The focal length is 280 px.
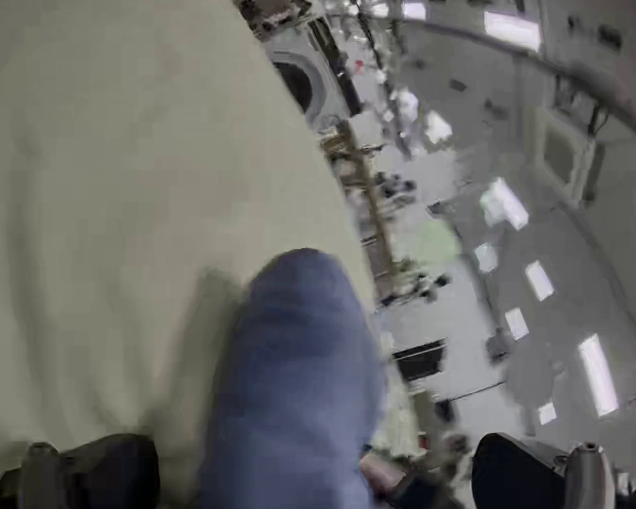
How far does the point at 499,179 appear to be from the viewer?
21.496ft

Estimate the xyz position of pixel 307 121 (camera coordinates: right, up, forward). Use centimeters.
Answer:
(-5.6, 73.4, 145.7)

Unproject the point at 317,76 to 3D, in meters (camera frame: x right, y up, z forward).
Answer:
(0.001, 0.899, 1.263)

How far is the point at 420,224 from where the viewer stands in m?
5.77

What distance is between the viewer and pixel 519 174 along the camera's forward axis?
6.05 metres

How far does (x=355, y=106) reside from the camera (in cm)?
141.0

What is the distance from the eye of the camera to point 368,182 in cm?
176.3

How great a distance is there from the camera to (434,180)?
21.889 feet

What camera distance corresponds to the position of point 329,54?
46.38 inches

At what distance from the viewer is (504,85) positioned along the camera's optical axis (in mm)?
5154

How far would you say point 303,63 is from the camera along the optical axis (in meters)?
1.21
